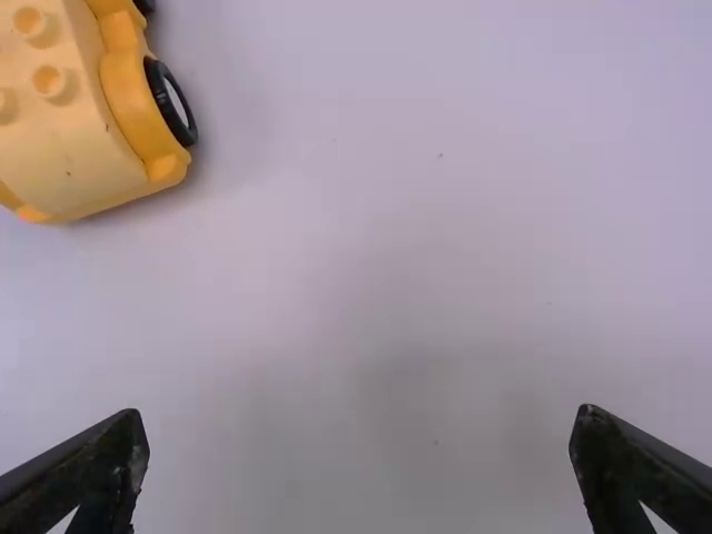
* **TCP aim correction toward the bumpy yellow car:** 6.9 cm left / 5.8 cm up
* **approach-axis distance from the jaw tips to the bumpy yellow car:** 4.9 cm
